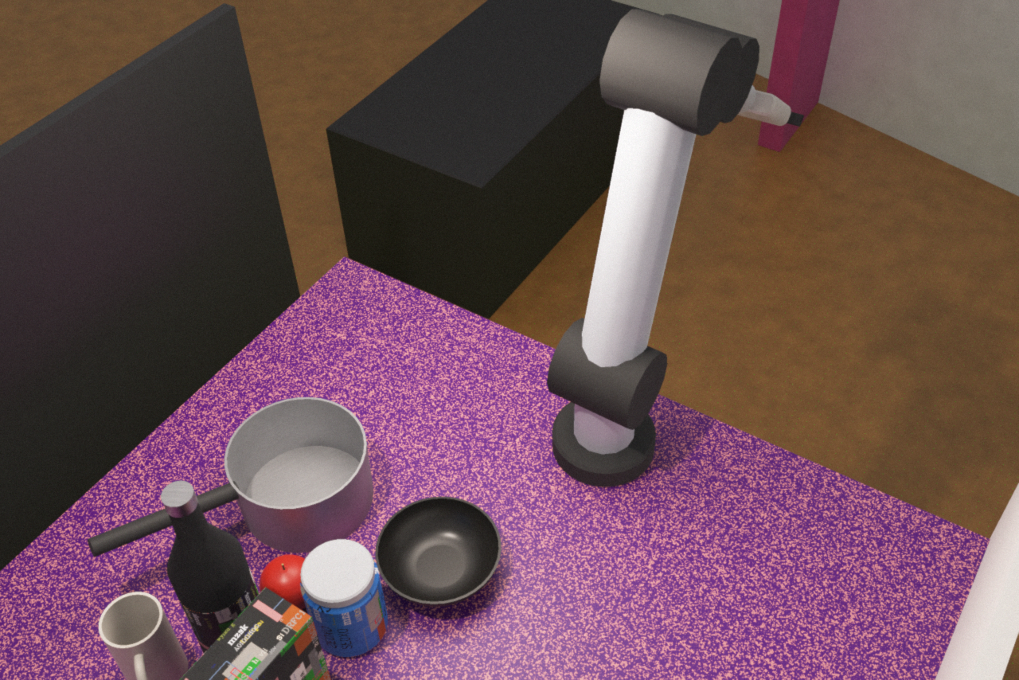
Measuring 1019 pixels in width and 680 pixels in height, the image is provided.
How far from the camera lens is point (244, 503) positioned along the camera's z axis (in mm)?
1279

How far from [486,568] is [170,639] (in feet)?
1.17

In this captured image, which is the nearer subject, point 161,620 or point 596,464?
point 161,620

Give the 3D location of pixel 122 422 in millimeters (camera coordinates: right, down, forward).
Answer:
(-568, 121, 1601)

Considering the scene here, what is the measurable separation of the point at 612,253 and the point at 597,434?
0.844 ft

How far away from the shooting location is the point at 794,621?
124.0cm

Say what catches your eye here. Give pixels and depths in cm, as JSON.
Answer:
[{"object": "pot", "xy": [283, 474], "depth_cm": 139.8}, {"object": "jar", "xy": [344, 597], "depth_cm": 114.0}]

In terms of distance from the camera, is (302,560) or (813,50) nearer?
(302,560)

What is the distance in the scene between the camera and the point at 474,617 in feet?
4.11

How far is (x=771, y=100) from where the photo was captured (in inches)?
54.45

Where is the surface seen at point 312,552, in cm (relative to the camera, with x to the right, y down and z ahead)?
(-21.4, 23.0, 118.0)

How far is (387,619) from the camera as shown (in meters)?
1.24

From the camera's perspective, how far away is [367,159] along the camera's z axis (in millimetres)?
2616

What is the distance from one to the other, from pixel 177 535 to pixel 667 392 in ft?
5.52

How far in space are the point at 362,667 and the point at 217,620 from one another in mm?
187

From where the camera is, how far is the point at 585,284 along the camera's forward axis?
283.8cm

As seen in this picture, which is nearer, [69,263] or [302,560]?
[302,560]

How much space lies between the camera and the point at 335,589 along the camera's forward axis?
114.7cm
